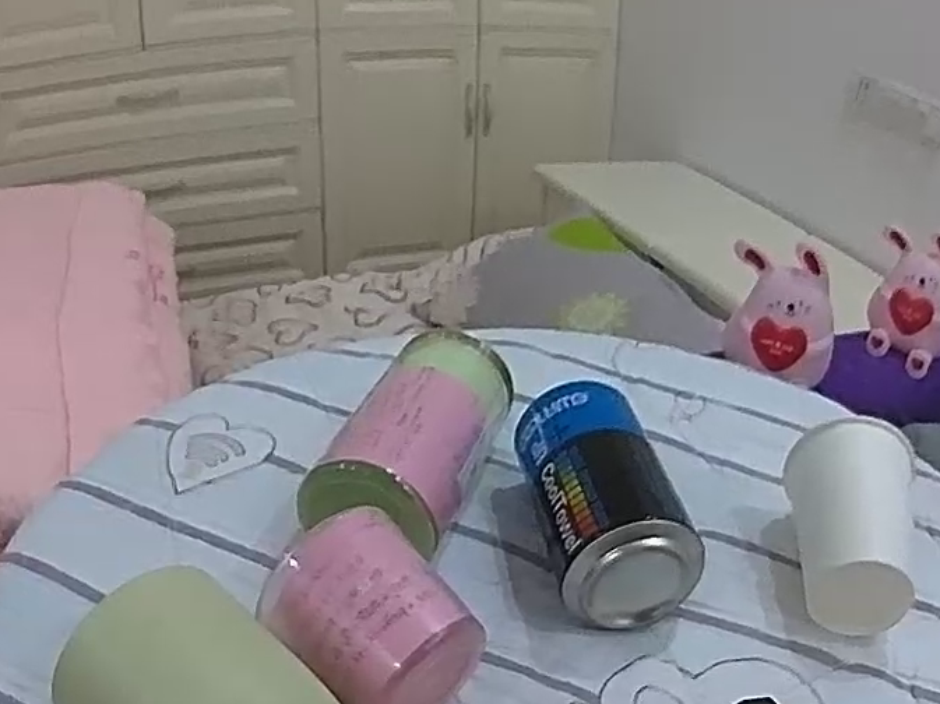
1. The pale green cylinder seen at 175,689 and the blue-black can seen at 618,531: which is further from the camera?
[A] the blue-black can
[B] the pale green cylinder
A
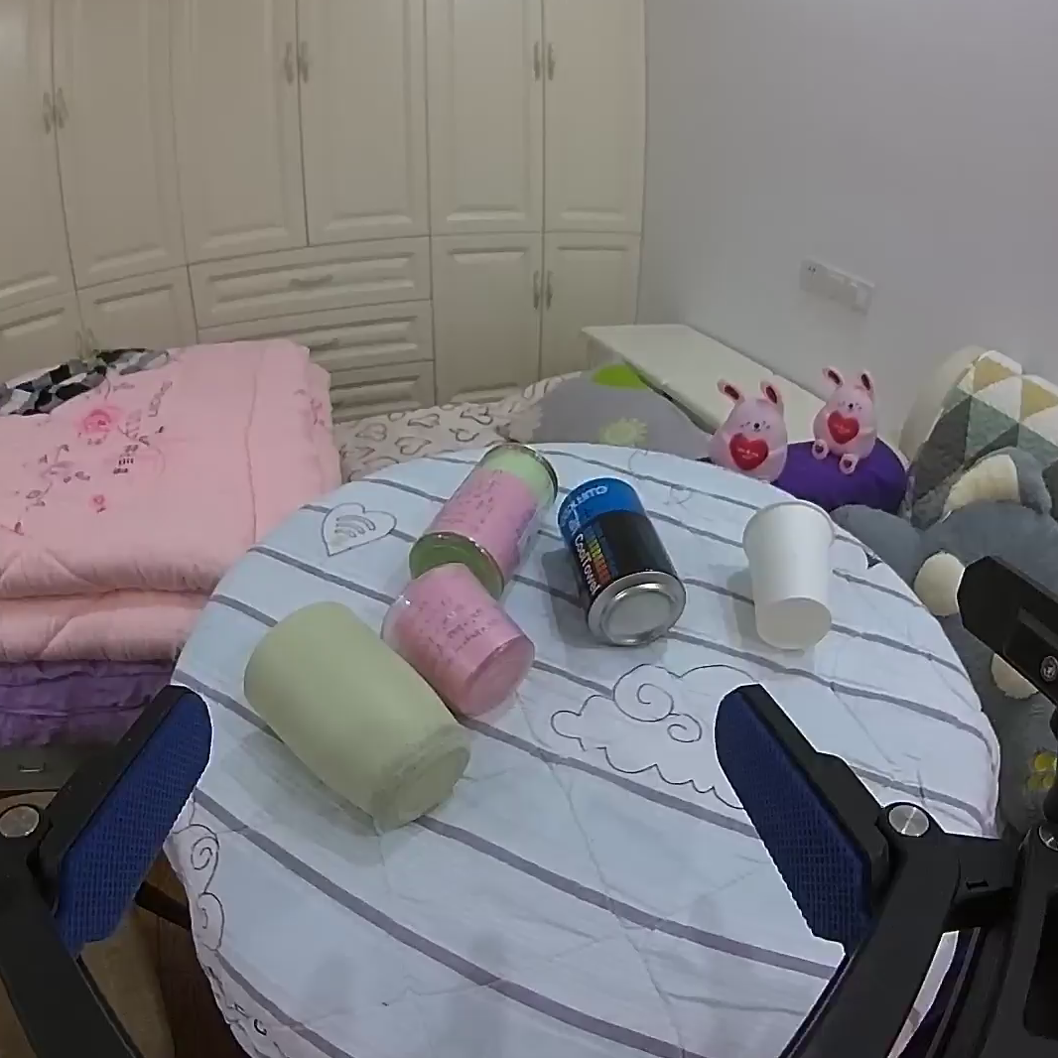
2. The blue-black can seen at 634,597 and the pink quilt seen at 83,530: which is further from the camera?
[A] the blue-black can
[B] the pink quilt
B
